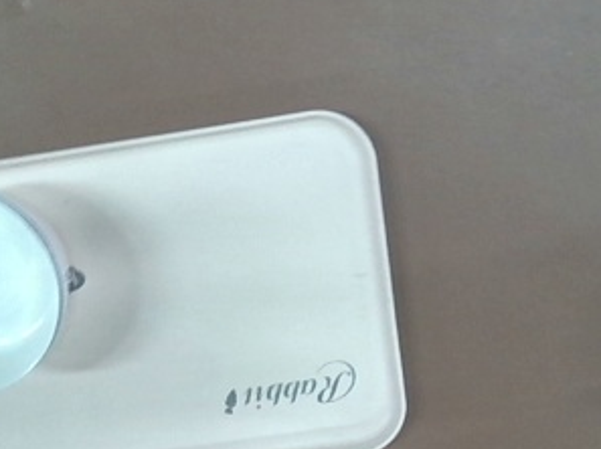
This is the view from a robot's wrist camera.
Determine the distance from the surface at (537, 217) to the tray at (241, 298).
7.5 inches

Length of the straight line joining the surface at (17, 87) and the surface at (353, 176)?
8.2 inches

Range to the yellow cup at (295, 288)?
no yellow cup in this image

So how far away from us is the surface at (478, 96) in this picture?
18.7 inches

